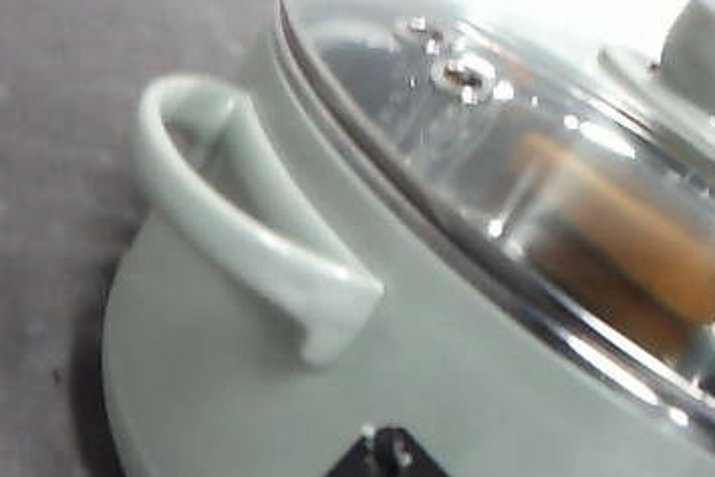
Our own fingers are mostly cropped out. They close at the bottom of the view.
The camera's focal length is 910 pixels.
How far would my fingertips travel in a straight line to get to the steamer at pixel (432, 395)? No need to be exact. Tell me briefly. 5 centimeters away.
